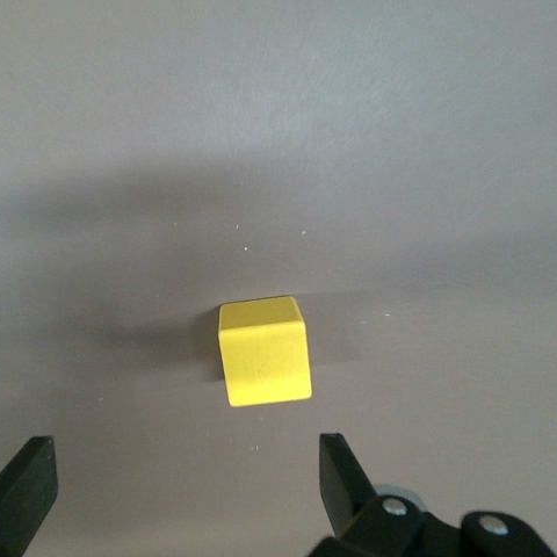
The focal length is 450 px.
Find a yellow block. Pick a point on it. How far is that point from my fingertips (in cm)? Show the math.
Where the fingertips would meet: pixel (188, 443), depth ≈ 16.4 cm
Yellow block: pixel (262, 333), depth ≈ 25.6 cm
Ahead = object depth - fingertip depth = 25.6 - 16.4 = 9.2 cm
Right of the fingertips ≈ 3.7 cm
Down from the fingertips ≈ -2.9 cm
Distance = √(ahead² + right² + down²) = √(9.2² + 3.7² + (-2.9)²) = 10.3 cm
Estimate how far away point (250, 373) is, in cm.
26.2
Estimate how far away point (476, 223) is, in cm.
28.0
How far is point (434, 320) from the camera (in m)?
0.298
